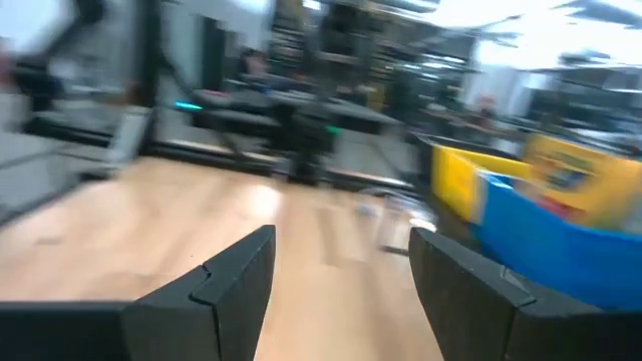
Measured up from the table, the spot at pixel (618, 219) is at 195 mm.
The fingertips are 196 mm off the table.
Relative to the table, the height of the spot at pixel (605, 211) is 198 mm.
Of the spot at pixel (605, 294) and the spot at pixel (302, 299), the spot at pixel (605, 294) is higher.
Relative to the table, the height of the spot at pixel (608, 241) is 186 mm.
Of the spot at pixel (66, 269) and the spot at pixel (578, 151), the spot at pixel (66, 269) is lower.
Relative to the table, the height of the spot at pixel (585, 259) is 171 mm.
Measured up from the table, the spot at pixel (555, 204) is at 190 mm.
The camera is 246 mm above the table.
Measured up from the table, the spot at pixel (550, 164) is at 215 mm.
